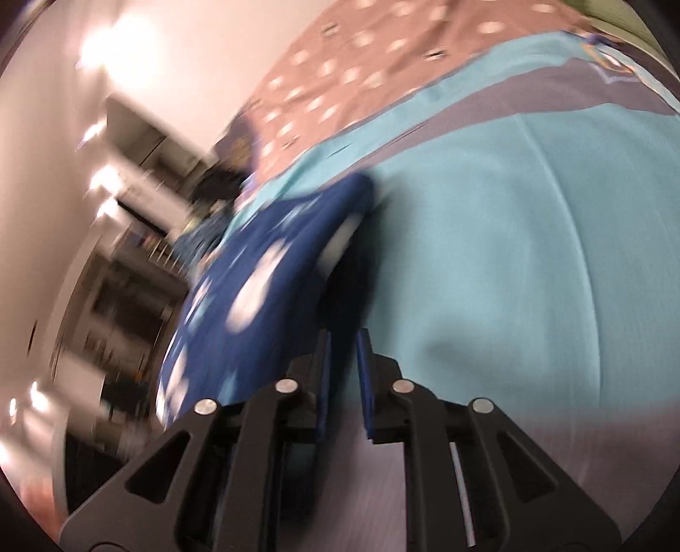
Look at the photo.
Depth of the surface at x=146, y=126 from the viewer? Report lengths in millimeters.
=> Depth: 2746 mm.
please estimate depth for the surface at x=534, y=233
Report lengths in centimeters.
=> 12 cm from the camera.
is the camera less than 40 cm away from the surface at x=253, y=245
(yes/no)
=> yes
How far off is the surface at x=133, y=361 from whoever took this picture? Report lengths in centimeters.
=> 350 cm, roughly.
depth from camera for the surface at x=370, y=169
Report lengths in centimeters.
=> About 30 cm.
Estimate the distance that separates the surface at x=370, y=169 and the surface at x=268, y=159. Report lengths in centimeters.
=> ~94 cm
